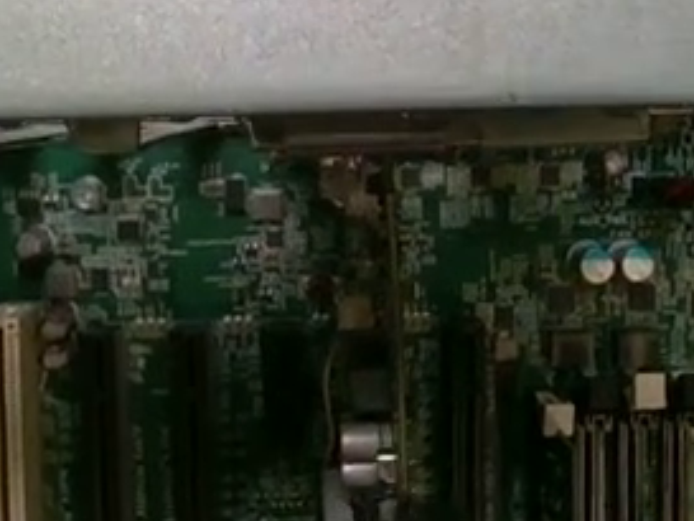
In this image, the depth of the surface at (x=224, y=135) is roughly 226 mm.
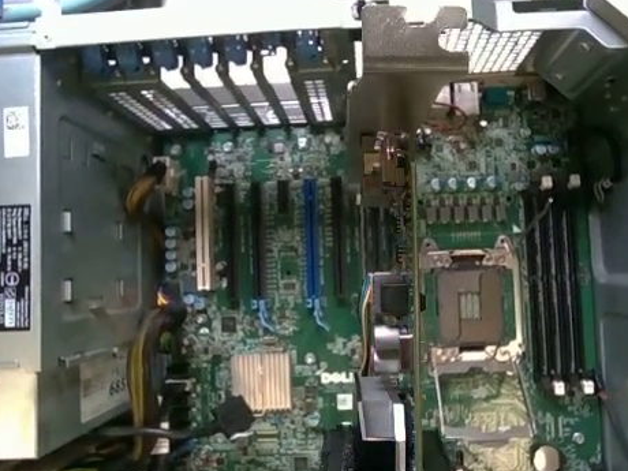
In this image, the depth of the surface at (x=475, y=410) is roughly 388 mm.
